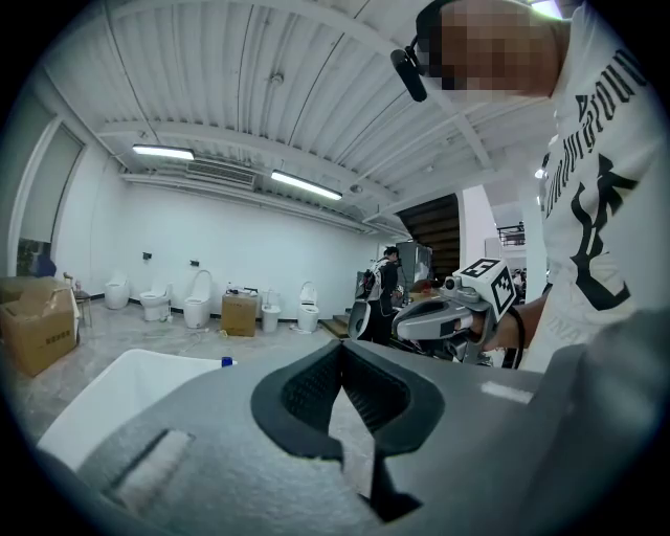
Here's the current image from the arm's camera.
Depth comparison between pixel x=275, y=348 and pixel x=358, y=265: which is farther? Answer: Pixel x=358, y=265
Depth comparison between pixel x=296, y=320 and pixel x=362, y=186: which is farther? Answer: Pixel x=296, y=320
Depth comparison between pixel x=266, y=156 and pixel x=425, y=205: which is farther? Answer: Pixel x=425, y=205
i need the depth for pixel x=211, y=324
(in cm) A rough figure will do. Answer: 243 cm
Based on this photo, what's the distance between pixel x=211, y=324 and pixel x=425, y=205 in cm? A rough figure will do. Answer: 464 cm
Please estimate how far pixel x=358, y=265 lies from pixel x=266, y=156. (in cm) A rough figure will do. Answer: 346 cm
